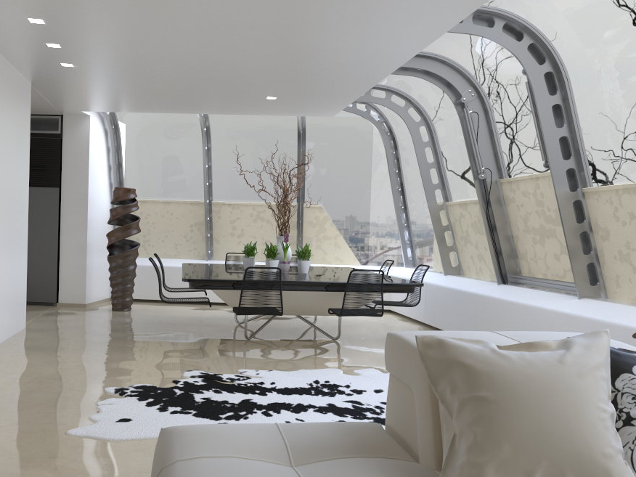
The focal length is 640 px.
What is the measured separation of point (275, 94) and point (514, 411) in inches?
254

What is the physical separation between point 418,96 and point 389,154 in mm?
1772

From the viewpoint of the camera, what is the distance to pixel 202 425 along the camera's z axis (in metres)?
2.43

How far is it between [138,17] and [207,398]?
3021 millimetres

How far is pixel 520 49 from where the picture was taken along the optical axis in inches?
229

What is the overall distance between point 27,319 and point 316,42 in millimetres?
5311

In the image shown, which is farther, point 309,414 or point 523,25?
point 523,25

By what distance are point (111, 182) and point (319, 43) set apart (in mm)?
6064

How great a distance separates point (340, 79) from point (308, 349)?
115 inches

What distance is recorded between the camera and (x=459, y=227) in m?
8.69

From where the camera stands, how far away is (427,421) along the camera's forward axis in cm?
218

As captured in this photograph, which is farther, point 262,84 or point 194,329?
point 194,329

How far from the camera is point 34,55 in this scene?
632 cm

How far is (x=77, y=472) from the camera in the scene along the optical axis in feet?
10.4

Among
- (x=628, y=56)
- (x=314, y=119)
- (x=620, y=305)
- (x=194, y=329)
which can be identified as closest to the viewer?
(x=628, y=56)

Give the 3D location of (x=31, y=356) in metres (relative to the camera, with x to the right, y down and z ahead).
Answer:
(-2.68, 1.10, 5.94)

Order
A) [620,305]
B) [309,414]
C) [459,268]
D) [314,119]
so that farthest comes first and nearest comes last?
[314,119] > [459,268] > [620,305] > [309,414]

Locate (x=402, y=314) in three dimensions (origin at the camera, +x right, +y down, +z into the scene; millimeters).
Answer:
(1347, 1217, 10286)

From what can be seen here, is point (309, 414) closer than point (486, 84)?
Yes

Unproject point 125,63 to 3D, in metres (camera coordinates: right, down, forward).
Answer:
(-1.95, -1.78, 6.53)

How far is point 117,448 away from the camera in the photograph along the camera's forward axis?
3543 mm

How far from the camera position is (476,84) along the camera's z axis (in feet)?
23.7

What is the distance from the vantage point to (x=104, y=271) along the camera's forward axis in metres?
10.4
